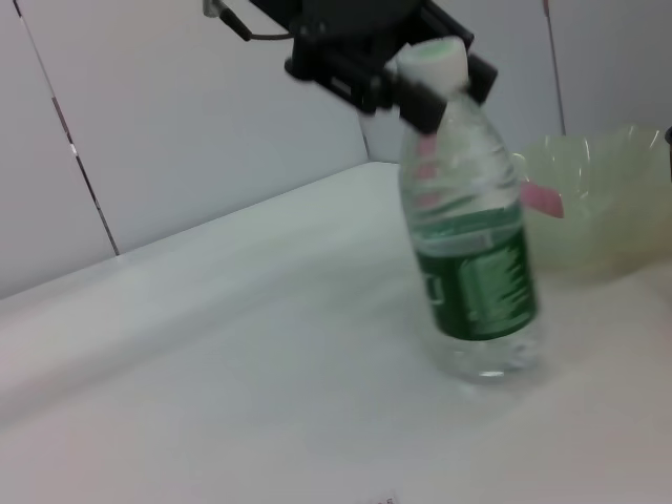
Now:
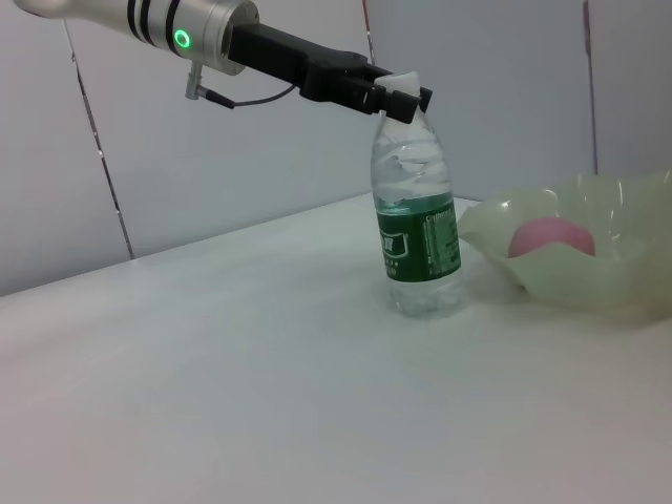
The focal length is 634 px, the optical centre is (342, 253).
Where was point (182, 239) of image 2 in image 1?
[163, 230]
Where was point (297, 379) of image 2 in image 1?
[282, 361]
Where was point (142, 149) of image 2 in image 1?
[114, 143]
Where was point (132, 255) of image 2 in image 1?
[116, 249]
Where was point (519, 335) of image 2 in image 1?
hidden
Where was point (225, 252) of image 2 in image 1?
[207, 239]
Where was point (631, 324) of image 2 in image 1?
[600, 281]
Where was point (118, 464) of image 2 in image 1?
[113, 458]
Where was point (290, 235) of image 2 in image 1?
[270, 217]
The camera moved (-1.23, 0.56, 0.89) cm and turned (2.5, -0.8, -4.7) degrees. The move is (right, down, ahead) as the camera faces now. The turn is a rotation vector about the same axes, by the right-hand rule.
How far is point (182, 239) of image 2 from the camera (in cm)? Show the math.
Same point in image 1: (163, 230)
Lens distortion: small
Corrected for the turn = (163, 230) rotated by (-2.5, 0.8, 4.7) degrees = (174, 244)
Shift in x = 174 - 182 = -8 px, too small to triangulate
Depth: about 87.9 cm
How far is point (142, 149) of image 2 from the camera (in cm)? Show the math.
Same point in image 1: (114, 143)
Lens distortion: small
Corrected for the turn = (114, 143) rotated by (-2.5, 0.8, 4.7) degrees = (134, 154)
Shift in x = 134 - 142 = -8 px, too small to triangulate
Depth: about 83.2 cm
